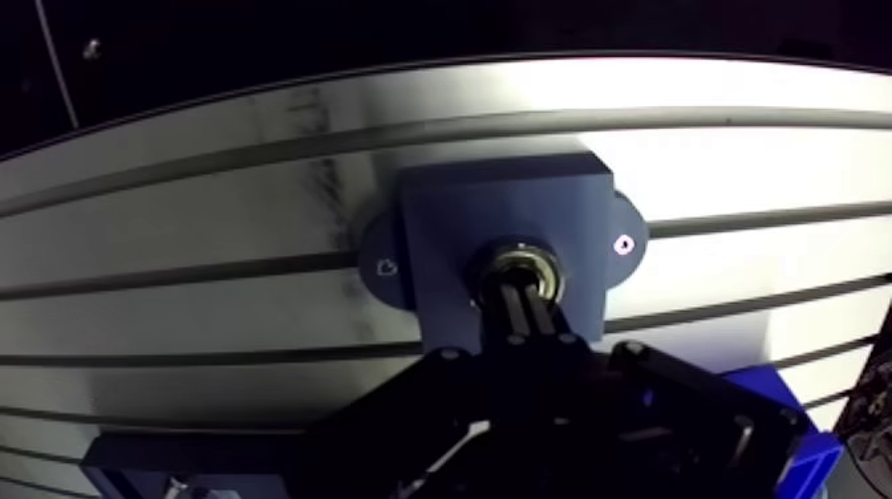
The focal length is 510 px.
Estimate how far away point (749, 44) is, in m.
0.166
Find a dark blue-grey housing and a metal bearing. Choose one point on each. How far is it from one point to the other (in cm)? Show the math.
Dark blue-grey housing: at (451, 226), depth ≈ 17.6 cm
Metal bearing: at (511, 254), depth ≈ 17.5 cm
Offset in the image plane ≈ 2.3 cm
Depth offset = 17.6 - 17.5 = 0.1 cm
Distance = sqrt(offset in the image plane^2 + depth offset^2) = sqrt(2.3^2 + 0.1^2) = 2.3 cm
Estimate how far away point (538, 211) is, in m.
0.174
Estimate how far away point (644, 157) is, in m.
0.189
